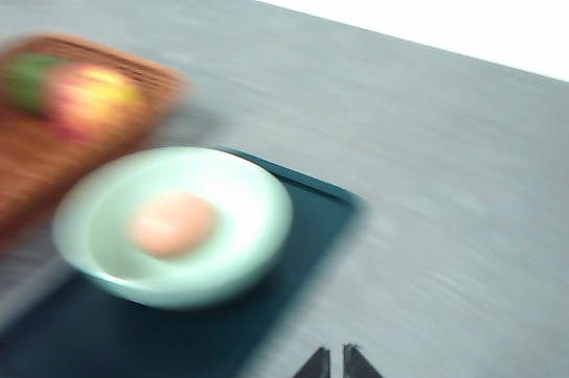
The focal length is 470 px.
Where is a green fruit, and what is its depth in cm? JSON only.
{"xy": [25, 72], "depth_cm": 42.3}
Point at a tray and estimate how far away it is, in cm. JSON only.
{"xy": [124, 375], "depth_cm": 29.8}
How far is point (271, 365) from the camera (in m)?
0.310
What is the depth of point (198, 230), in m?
0.351
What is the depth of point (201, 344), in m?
0.315
